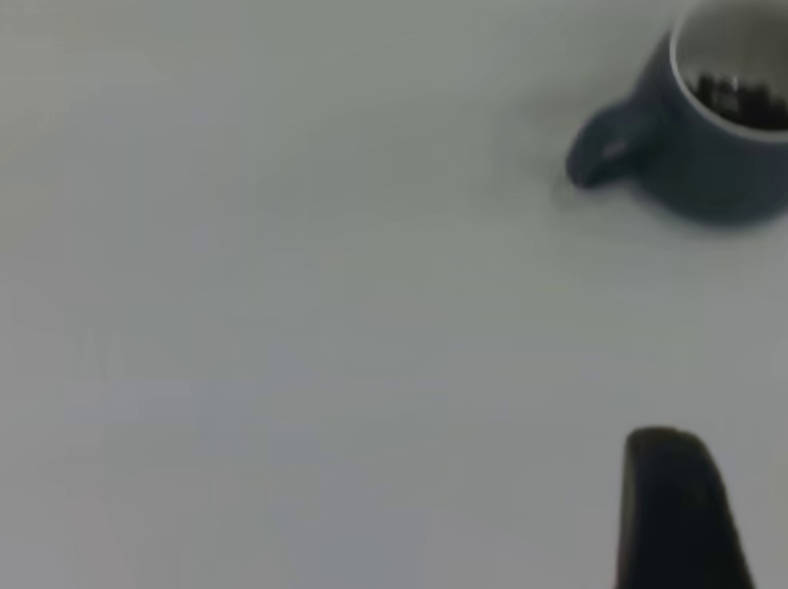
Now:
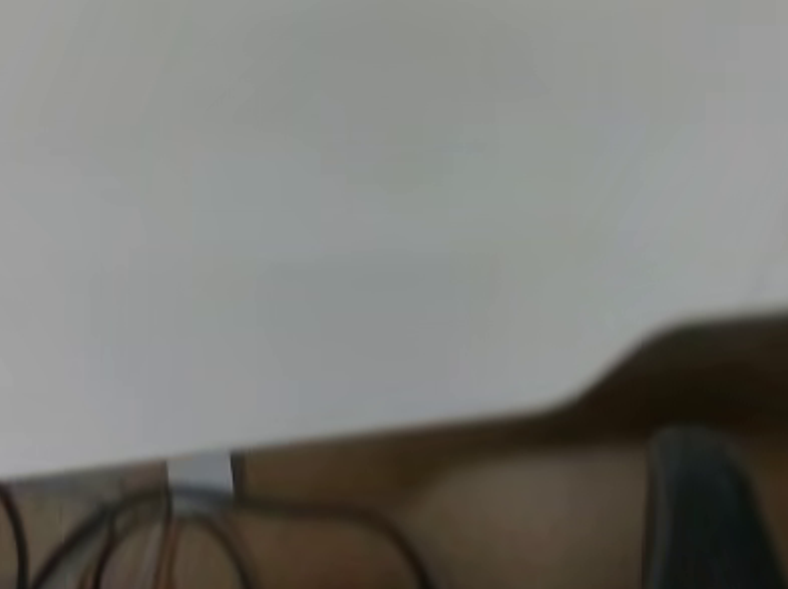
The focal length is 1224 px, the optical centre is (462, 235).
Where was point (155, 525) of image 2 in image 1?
out of view
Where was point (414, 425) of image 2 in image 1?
out of view
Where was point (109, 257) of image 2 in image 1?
out of view
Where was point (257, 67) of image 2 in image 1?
[264, 544]
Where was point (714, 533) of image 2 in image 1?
on the gripper
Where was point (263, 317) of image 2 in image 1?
out of view
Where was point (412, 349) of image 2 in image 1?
out of view
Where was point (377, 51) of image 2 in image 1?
[376, 533]
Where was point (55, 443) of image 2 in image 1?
out of view
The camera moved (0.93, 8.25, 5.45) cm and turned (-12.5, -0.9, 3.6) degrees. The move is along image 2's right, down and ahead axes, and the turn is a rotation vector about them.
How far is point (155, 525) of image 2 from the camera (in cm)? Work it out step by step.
Same point in image 1: out of view, so can't triangulate
Depth by eye ≈ 110.2 cm
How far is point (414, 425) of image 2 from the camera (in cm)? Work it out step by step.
Same point in image 1: out of view, so can't triangulate
Depth by eye ≈ 44.3 cm
